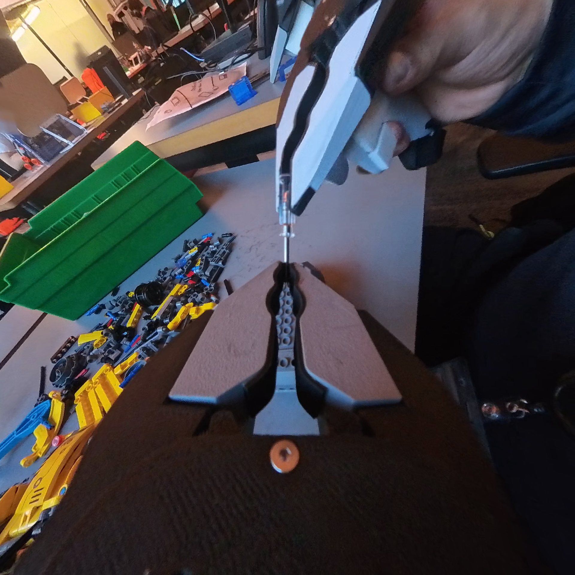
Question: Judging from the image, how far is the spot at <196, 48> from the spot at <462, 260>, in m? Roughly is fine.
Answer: 4.25m

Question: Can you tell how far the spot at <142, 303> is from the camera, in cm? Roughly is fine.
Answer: 30cm

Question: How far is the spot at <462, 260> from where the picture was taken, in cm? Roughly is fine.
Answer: 27cm

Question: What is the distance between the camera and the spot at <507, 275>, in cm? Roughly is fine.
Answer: 21cm

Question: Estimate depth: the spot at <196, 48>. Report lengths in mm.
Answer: 3011mm

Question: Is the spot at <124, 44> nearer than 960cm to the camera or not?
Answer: yes

